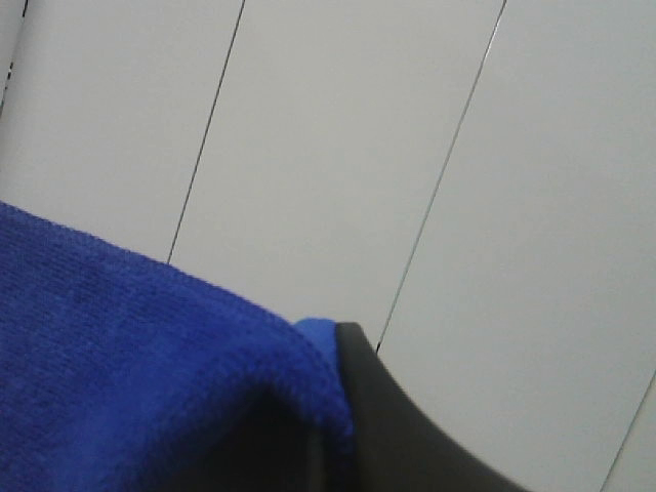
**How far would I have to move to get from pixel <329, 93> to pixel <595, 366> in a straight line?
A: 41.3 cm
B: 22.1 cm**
A

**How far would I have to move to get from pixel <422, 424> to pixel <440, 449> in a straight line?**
0.7 cm

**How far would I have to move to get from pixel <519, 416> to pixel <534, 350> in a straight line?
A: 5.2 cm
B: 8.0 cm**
B

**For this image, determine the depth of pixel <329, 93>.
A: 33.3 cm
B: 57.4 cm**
B

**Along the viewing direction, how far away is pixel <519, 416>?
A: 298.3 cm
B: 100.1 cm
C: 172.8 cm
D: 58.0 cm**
D

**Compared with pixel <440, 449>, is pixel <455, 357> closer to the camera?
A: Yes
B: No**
B

